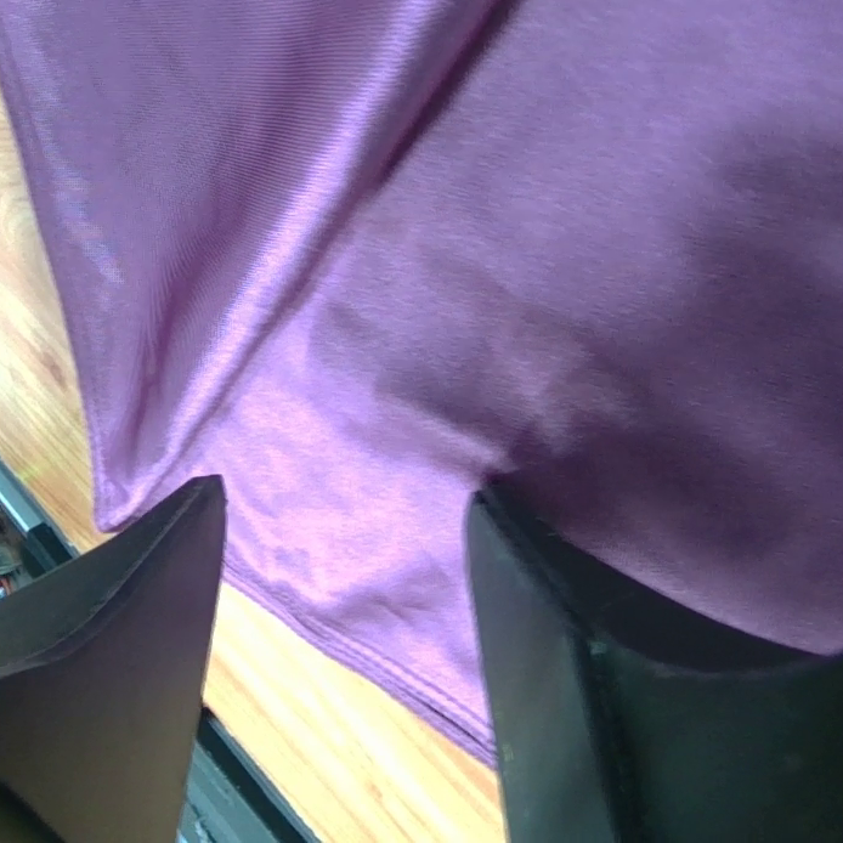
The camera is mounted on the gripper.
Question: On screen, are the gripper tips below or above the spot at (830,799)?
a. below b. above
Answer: b

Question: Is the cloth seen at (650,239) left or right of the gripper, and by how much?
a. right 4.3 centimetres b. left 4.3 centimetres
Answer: a

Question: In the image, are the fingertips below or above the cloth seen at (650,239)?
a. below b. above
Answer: a

